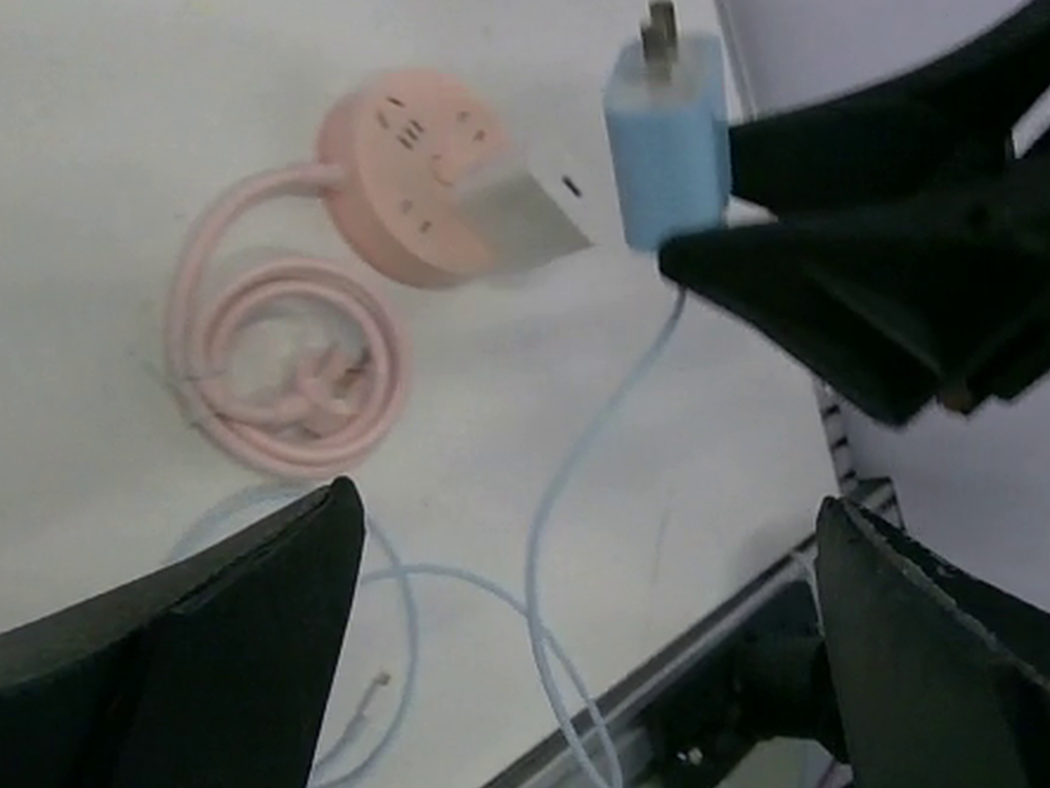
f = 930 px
- If a sideways scanning beam hits the pink socket after the light-blue plug, is it travelling toward the right or left?
A) right
B) left
- B
- Pulled directly away from the camera, would the pink socket lead the way ahead of the light-blue plug?
A) yes
B) no
- A
- To focus on the pink socket instead of the light-blue plug, should a photographer set the lens nearer or farther?
A) nearer
B) farther
- B
- Which direction, left or right as seen by the camera, moves the light-blue plug horizontally farther from the pink socket?
A) left
B) right
- B
